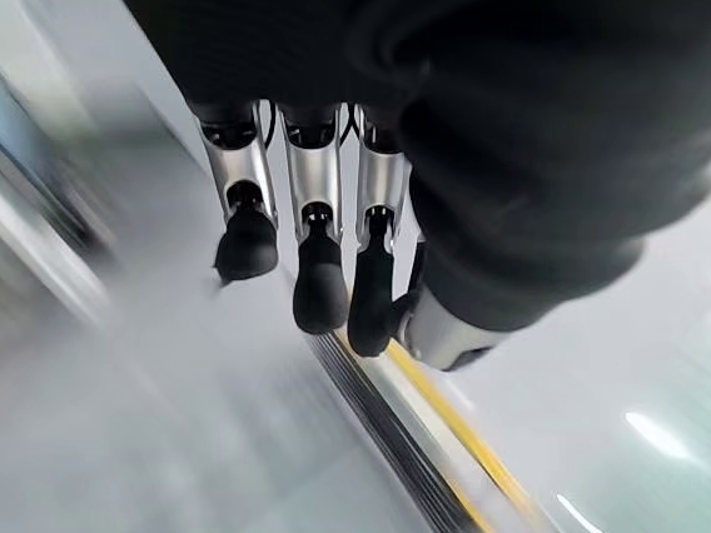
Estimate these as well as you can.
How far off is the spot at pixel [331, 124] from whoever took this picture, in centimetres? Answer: around 13.0 centimetres
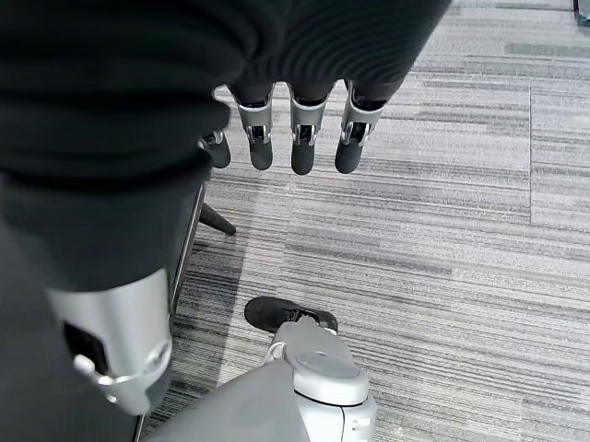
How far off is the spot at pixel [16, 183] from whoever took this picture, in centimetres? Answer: around 4.9 centimetres
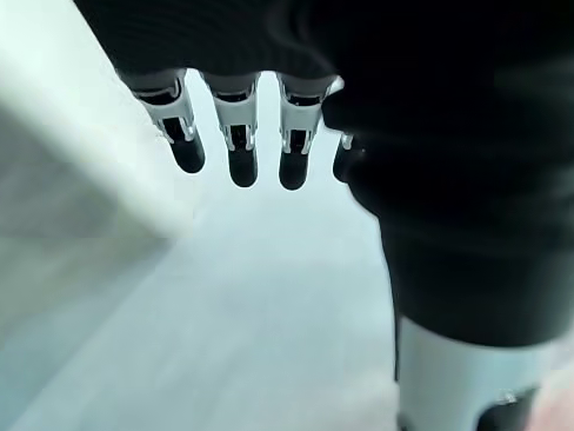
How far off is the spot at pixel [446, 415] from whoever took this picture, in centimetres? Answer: around 8.7 centimetres
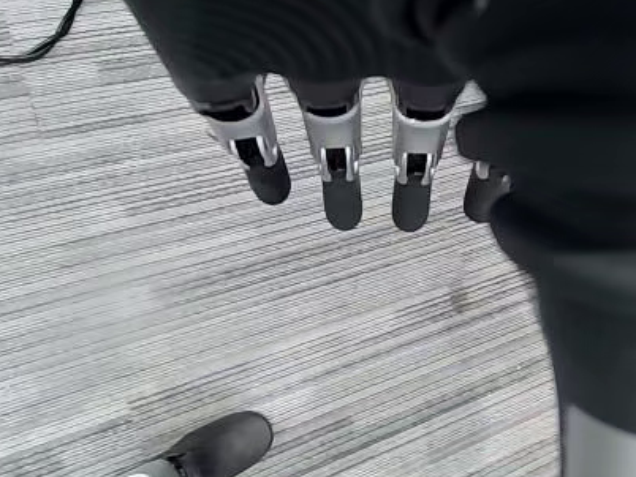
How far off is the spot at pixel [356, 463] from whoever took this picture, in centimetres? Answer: around 57.3 centimetres
